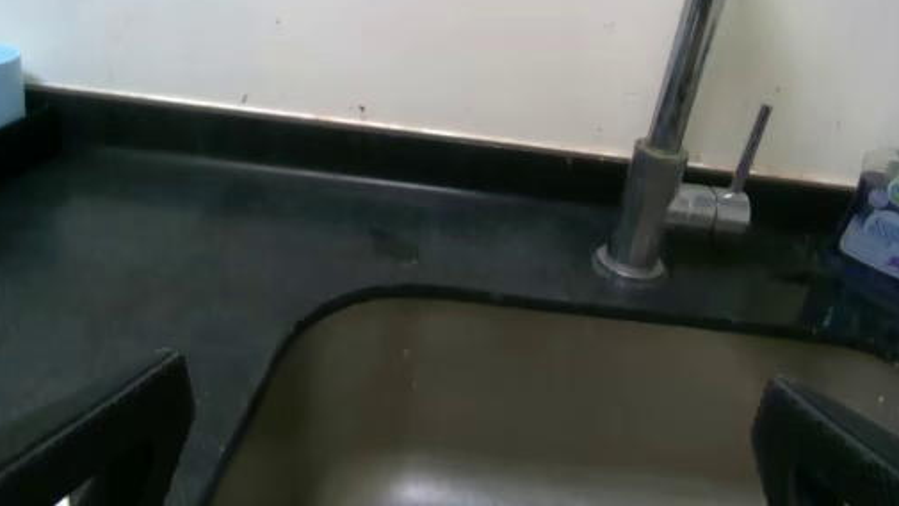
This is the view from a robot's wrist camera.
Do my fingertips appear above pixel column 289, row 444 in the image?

Yes.

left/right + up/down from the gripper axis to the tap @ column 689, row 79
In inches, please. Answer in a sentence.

Aligning the claw with the tap @ column 689, row 79 in gripper coordinates takes 5.3 in right and 1.6 in down.

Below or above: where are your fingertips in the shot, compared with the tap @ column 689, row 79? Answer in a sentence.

The fingertips appear below the tap @ column 689, row 79 in the shot.

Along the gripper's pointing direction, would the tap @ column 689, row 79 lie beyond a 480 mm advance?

no

